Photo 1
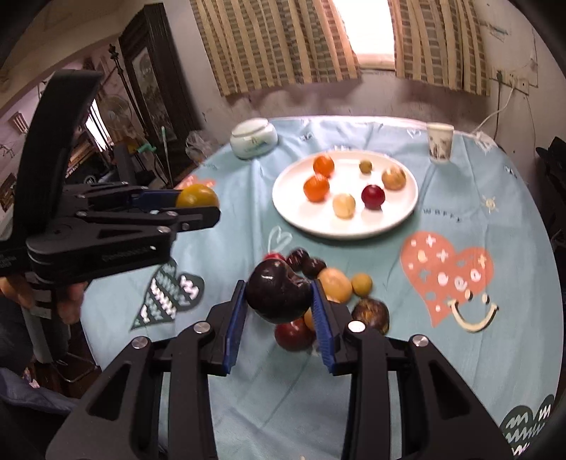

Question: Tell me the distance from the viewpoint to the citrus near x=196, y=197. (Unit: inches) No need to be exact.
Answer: 7 inches.

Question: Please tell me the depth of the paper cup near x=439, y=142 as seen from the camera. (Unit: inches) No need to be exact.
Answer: 14 inches.

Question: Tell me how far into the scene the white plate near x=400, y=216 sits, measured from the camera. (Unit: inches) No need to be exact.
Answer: 10 inches.

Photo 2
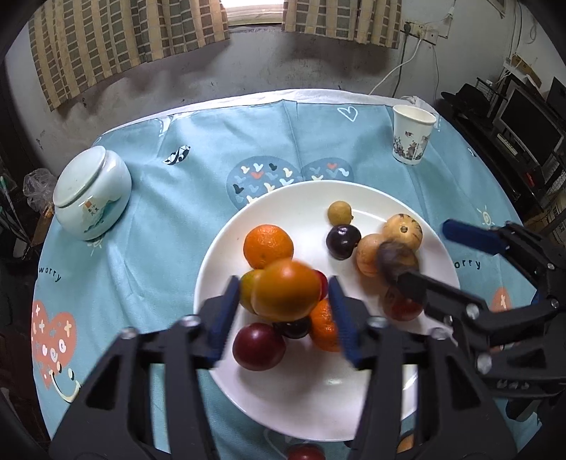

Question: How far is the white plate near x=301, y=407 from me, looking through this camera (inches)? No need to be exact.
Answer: 5 inches.

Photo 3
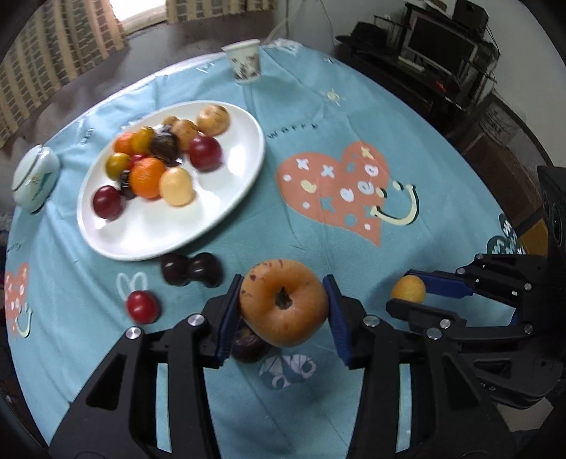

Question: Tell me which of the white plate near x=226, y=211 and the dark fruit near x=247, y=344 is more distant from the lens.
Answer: The white plate.

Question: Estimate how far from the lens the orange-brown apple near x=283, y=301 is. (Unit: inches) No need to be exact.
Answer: 4 inches.

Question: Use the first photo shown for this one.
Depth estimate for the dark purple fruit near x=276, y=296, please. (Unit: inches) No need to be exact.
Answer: 4 inches.

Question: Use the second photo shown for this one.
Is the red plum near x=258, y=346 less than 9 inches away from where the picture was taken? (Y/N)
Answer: Y.

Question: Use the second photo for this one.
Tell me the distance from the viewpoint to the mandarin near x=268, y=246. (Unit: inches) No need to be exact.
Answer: 7 inches.

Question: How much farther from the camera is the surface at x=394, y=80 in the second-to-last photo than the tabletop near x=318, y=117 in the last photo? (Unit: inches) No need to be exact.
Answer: 18 inches.

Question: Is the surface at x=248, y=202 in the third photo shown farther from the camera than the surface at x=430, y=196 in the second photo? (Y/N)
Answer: N.

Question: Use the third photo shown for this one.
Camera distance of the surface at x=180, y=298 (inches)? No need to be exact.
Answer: 7 inches.

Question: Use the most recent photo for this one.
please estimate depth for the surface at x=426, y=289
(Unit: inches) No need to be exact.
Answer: 5 inches.

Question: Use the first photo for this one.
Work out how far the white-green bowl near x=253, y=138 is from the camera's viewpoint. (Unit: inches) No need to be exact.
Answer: 21 inches.

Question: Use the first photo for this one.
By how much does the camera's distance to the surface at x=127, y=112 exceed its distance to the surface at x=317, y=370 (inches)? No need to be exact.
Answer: 51 inches.

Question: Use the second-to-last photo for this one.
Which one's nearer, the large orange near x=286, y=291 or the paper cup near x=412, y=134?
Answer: The large orange.

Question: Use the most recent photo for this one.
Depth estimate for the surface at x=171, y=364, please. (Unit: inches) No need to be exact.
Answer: 2 inches.

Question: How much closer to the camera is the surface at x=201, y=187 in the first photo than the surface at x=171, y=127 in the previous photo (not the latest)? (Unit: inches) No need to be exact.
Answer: 7 inches.

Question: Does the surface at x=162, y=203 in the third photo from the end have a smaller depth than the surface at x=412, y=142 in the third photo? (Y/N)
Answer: Y.

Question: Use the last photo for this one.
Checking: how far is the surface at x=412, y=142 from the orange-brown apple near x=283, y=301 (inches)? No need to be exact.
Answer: 12 inches.

